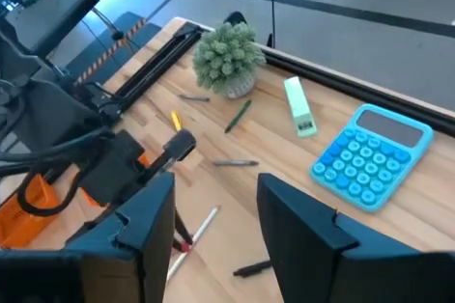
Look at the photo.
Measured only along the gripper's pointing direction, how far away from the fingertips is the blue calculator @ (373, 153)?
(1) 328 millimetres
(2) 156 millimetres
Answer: 1
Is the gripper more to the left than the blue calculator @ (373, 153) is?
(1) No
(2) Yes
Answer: 2
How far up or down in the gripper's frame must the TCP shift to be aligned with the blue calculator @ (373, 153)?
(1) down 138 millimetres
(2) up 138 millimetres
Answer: 1
